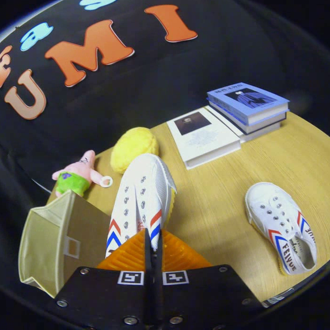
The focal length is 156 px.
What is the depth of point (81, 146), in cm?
86.0
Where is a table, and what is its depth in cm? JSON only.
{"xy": [226, 178], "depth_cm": 33.8}
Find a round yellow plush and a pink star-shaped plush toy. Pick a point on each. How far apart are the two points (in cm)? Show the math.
Round yellow plush: at (133, 148), depth: about 44.1 cm
Pink star-shaped plush toy: at (79, 175), depth: about 51.3 cm
Difference across the image: about 23.2 cm
Depth difference = 51.3 - 44.1 = 7.2 cm
Distance = sqrt(difference across the image^2 + depth difference^2) = sqrt(23.2^2 + 7.2^2) = 24.3 cm
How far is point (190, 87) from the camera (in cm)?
65.0
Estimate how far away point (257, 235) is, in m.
0.204
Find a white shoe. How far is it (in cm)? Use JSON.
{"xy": [141, 198], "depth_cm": 16.0}
